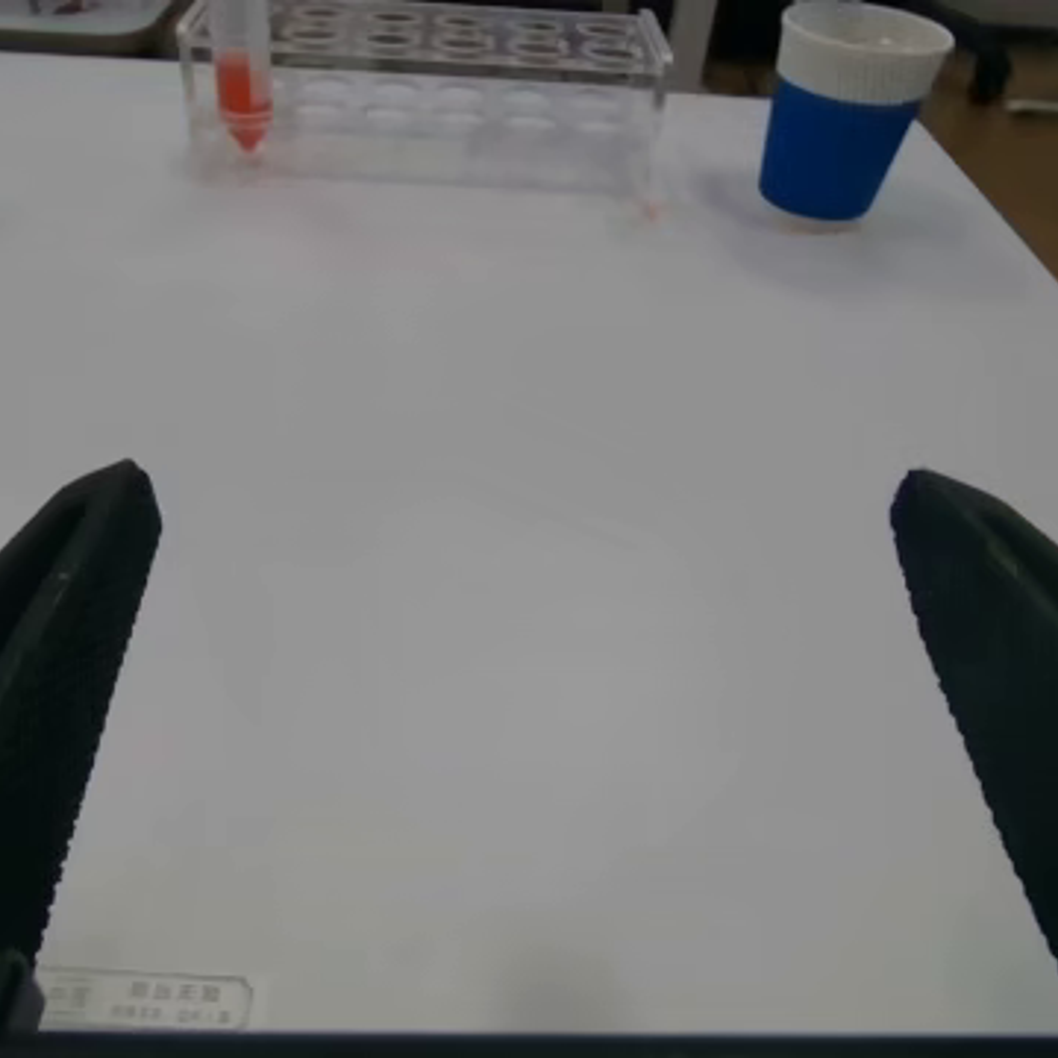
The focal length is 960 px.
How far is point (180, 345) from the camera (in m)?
0.39
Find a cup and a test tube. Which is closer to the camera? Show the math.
Cup: at (862, 54), depth ~ 42.7 cm
Test tube: at (242, 83), depth ~ 47.4 cm
Compare the depths: 42.7 < 47.4
Answer: cup
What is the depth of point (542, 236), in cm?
47.6
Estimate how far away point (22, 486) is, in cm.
32.6
